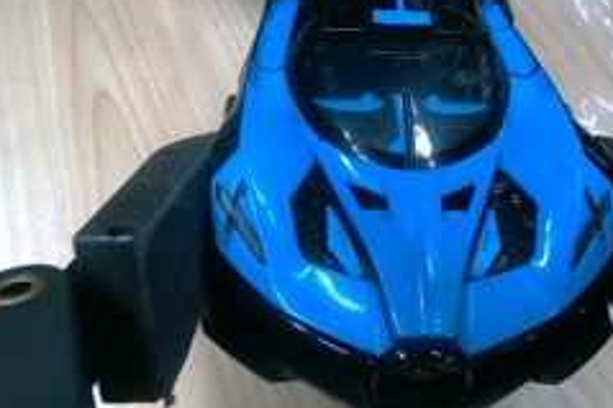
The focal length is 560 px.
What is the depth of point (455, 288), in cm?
7.1
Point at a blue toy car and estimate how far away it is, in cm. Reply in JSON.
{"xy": [414, 196], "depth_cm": 7.8}
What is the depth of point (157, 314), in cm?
6.9
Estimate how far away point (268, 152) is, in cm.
8.4
